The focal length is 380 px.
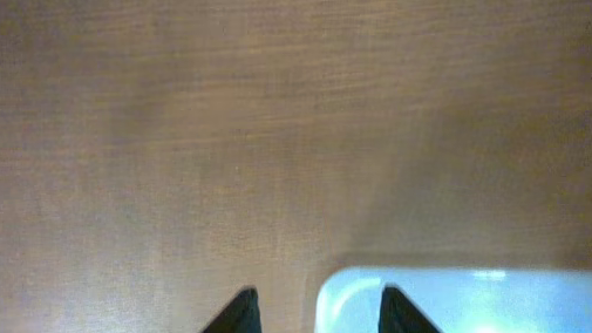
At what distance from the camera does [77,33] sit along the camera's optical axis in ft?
0.574

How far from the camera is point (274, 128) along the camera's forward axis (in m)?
0.179

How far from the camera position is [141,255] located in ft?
0.617

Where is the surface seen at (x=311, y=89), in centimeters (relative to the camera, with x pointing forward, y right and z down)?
(17.7, 0.7, -3.5)

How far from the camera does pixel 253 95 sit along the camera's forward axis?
17.7cm

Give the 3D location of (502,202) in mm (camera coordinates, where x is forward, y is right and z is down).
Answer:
(183, 103, 18)

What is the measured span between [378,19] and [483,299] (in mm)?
150

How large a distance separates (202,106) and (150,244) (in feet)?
0.233

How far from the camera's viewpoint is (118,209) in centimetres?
18.5

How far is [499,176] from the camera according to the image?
0.594ft

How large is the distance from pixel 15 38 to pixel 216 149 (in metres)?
0.098

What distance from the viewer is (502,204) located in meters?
0.183

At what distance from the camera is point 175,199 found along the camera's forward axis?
0.184 meters

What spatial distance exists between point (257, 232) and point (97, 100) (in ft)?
0.310

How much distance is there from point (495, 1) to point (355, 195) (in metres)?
0.111

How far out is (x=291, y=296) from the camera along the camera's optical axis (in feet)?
0.625

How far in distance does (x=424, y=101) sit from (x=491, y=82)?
34 mm

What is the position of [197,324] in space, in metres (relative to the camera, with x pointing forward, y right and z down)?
(0.193, -0.049, 0.079)
